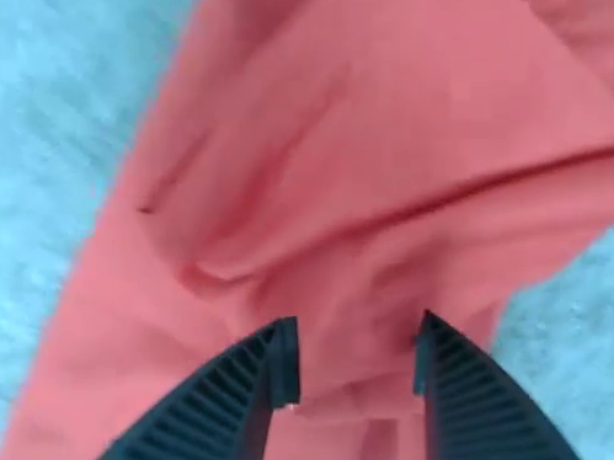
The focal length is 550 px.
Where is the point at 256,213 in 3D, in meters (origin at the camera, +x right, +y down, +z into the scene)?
(-0.014, -0.005, 0.159)

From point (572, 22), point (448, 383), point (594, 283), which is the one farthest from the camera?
point (594, 283)

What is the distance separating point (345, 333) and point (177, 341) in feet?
0.165

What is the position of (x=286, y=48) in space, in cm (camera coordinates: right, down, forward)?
(-0.6, -4.9, 15.1)

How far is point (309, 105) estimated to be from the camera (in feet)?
0.497

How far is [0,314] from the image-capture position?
18.7cm

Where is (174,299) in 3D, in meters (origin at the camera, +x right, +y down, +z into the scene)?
(-0.039, 0.021, 0.166)

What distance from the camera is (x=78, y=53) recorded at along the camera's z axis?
0.174 m

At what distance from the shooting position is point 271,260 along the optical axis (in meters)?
0.156

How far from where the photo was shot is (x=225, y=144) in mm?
158

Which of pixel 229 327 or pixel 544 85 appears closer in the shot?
pixel 544 85

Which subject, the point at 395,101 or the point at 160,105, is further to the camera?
the point at 160,105

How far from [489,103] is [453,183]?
0.86 inches

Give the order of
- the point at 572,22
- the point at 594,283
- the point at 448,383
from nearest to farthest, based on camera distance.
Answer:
the point at 448,383 → the point at 572,22 → the point at 594,283

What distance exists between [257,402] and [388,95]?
8.5 centimetres

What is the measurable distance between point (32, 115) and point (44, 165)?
16 millimetres

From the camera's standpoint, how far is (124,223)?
0.176 m

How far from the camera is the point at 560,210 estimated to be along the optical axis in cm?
14.1

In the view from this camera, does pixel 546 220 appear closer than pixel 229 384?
No

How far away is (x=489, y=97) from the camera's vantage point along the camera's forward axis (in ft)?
0.459

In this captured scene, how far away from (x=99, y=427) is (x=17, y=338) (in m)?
0.040

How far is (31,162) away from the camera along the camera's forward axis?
0.180 m

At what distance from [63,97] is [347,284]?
0.105 m
